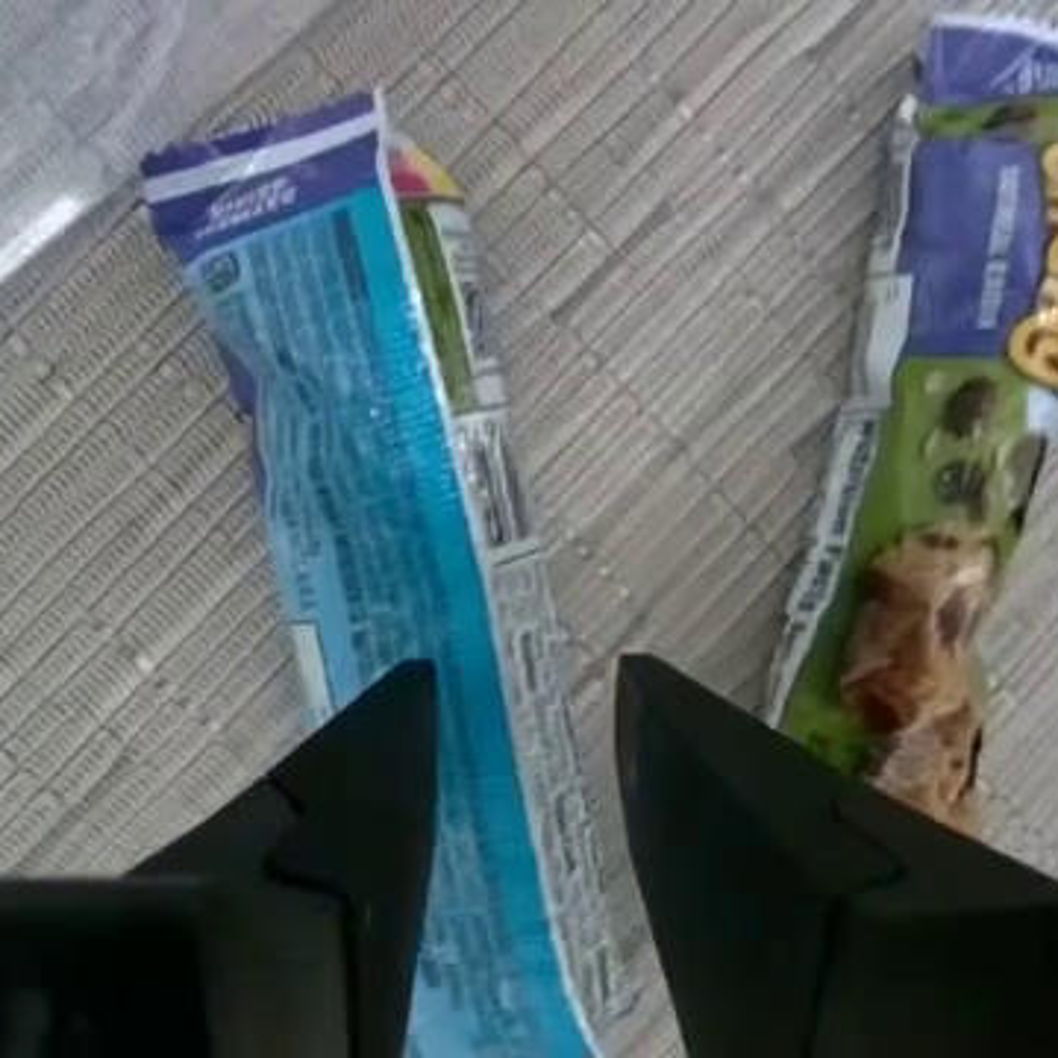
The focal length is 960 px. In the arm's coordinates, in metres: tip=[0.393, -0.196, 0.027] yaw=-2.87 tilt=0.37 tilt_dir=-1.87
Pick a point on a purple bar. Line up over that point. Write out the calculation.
Purple bar: pixel (959, 442)
Going straight down, the gripper lands at: (518, 692)
Offset right in the image ≈ 0.064 m
Offset up in the image ≈ 0.031 m
Image right, in the arm's axes = (cos(yaw), sin(yaw)) = (cos(-2.87), sin(-2.87)) = (-0.963, -0.268)
Image up, in the arm's axes = (-sin(yaw), cos(yaw)) = (0.268, -0.963)
Move = offset right · image right + offset up · image up = 0.064 · (-0.963, -0.268) + 0.031 · (0.268, -0.963) = (-0.053, -0.047) m
Target = tip + move = (0.393, -0.196) + (-0.053, -0.047) = (0.340, -0.243) m
Distance to move = √((-0.053)² + (-0.047)²) = 0.071 m
Lined up already (within 0.02 m)? 0.071 ≥ 0.02, so no
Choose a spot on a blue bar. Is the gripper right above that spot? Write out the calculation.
Blue bar: pixel (380, 504)
Going straight down, the gripper lands at: (518, 692)
Offset right in the image ≈ -0.016 m
Offset up in the image ≈ 0.023 m
Image right, in the arm's axes = (cos(yaw), sin(yaw)) = (cos(-2.87), sin(-2.87)) = (-0.963, -0.268)
Image up, in the arm's axes = (-sin(yaw), cos(yaw)) = (0.268, -0.963)
Move = offset right · image right + offset up · image up = -0.016 · (-0.963, -0.268) + 0.023 · (0.268, -0.963) = (0.022, -0.018) m
Target = tip + move = (0.393, -0.196) + (0.022, -0.018) = (0.415, -0.214) m
Distance to move = √(0.022² + (-0.018)²) = 0.028 m
Lined up (within 0.02 m)? 0.028 ≥ 0.02, so no
